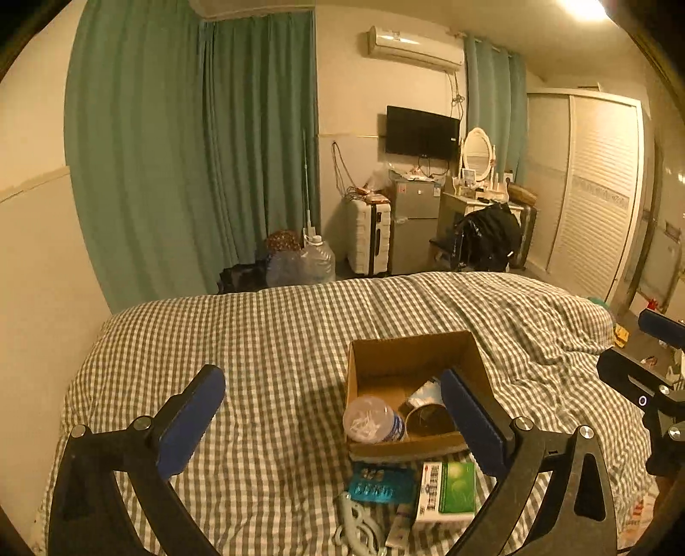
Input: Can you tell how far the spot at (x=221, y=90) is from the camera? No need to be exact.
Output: The spot at (x=221, y=90) sits about 62 inches away.
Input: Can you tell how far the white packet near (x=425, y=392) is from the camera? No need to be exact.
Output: The white packet near (x=425, y=392) sits about 17 inches away.
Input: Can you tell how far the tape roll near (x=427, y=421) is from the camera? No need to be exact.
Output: The tape roll near (x=427, y=421) sits about 16 inches away.
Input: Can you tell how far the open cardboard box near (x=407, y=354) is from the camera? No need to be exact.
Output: The open cardboard box near (x=407, y=354) sits about 18 inches away.
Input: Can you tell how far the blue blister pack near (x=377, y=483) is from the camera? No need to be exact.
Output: The blue blister pack near (x=377, y=483) sits about 13 inches away.
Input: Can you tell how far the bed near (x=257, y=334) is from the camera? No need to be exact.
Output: The bed near (x=257, y=334) sits about 24 inches away.
